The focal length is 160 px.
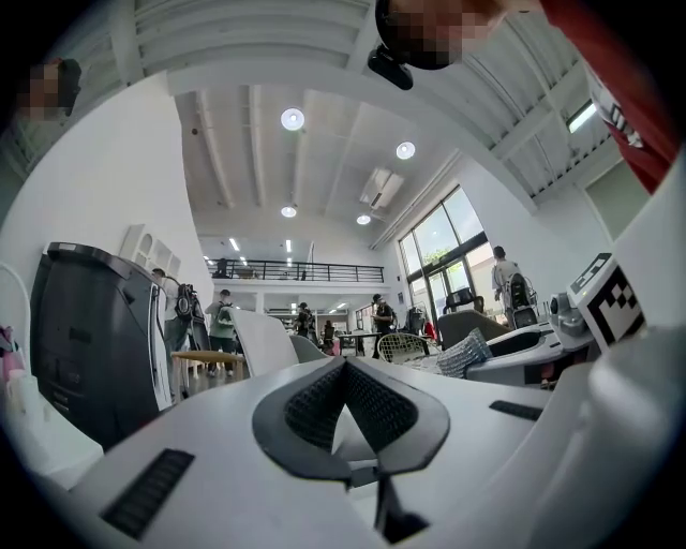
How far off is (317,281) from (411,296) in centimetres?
372.8

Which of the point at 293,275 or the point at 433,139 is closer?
the point at 433,139

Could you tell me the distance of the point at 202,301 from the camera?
280.0cm

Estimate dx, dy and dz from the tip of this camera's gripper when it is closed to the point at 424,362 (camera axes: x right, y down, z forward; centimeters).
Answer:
(64.4, 61.6, 99.4)

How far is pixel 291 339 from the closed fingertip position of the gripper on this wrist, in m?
0.913

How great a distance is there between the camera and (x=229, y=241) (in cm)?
572.5

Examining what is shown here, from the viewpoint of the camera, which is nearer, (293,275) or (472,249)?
(472,249)

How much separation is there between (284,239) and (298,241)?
0.573 m

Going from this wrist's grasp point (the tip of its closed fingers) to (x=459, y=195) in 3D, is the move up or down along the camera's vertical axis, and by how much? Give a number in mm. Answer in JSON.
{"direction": "up", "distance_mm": 2566}

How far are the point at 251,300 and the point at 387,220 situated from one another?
6.392 metres

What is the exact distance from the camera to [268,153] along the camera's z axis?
13.717 feet

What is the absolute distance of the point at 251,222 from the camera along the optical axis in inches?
230.43

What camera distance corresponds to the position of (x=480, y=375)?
0.118m

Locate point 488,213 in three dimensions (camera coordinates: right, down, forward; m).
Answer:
(3.544, -1.559, 2.975)

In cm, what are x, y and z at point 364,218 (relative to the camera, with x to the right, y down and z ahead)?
(94.9, -248.8, 643.0)

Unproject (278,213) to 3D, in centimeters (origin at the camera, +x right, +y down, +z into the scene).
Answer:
(-265.2, -266.6, 618.9)

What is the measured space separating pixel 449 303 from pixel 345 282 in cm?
512.2

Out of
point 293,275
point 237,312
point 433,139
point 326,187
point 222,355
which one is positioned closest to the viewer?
point 237,312

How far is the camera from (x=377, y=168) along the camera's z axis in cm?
439.4

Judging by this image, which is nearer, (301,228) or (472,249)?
(472,249)

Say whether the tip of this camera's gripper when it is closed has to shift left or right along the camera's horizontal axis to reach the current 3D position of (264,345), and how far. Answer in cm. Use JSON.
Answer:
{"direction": "left", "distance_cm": 32.0}

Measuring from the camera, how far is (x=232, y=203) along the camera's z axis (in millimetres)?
5501

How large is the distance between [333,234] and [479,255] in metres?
5.409

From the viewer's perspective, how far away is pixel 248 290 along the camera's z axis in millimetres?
5439

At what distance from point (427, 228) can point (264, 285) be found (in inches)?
250.08

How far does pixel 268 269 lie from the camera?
623.0 cm

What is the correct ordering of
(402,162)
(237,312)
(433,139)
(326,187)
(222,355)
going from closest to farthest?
1. (237,312)
2. (222,355)
3. (433,139)
4. (402,162)
5. (326,187)
